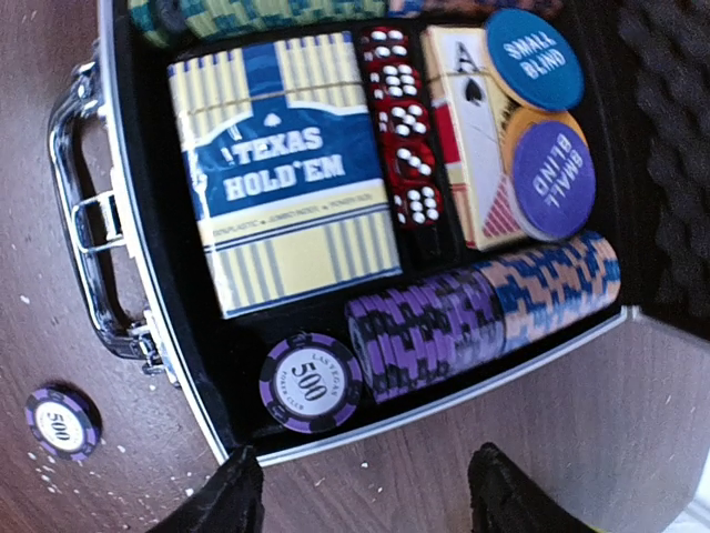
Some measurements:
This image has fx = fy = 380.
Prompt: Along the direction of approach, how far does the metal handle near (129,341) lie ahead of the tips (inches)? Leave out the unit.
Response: 1.3

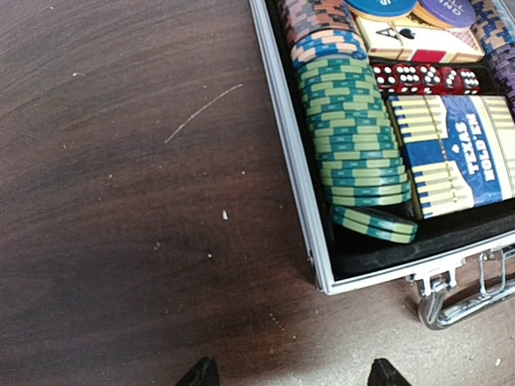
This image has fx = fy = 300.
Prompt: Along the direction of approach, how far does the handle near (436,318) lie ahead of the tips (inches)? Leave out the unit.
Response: 1.5

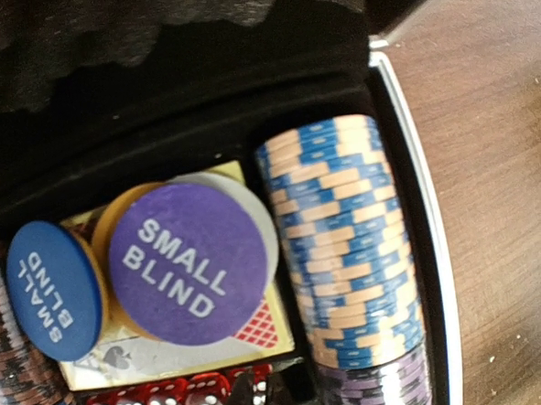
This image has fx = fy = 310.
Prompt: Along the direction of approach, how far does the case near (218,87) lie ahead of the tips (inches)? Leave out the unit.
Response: 1.0

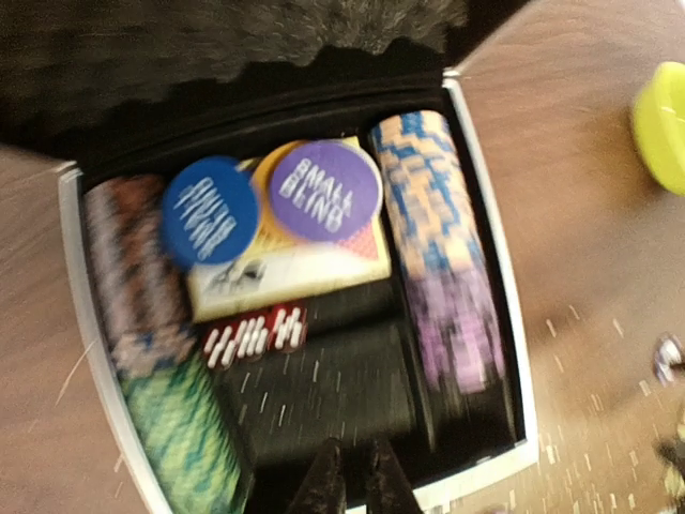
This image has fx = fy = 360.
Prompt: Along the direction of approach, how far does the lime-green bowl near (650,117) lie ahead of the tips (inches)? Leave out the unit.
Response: 6.2

